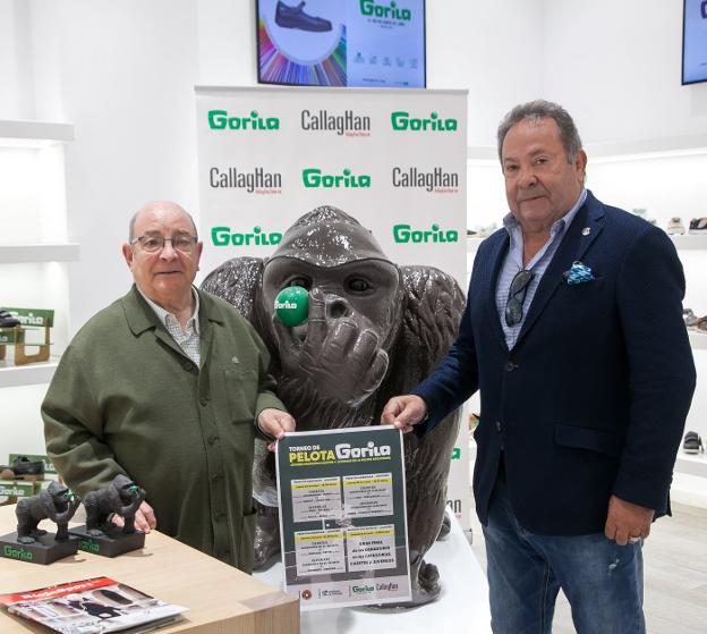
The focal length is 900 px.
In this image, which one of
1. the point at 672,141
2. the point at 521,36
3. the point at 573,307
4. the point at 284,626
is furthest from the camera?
the point at 521,36

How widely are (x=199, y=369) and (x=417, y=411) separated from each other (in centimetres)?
55

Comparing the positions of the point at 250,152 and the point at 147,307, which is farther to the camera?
the point at 250,152

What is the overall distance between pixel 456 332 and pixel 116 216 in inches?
96.1

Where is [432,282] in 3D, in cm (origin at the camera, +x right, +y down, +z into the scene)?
(24, -10, 272)

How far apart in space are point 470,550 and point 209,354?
1.54m

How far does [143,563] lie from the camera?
166 cm

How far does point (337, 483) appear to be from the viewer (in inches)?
87.2

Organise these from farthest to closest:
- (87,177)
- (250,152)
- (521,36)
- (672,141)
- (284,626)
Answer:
1. (521,36)
2. (672,141)
3. (87,177)
4. (250,152)
5. (284,626)

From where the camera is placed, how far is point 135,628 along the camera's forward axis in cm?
131

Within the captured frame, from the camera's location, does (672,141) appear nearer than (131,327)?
No

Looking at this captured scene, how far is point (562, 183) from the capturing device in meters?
1.98

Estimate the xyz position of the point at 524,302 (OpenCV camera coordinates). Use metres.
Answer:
(0.38, -0.03, 2.02)

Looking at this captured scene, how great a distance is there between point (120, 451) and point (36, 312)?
7.70 ft

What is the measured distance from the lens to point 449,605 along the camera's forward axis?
2.86 meters

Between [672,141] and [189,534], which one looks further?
[672,141]

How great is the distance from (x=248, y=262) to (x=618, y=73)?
4.37 m

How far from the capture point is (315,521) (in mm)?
2217

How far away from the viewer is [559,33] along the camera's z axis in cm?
673

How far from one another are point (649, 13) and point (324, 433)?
16.2ft

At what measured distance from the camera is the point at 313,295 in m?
2.42

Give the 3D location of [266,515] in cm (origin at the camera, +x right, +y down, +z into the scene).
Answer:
(-28, 65, 293)

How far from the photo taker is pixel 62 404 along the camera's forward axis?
2070 millimetres
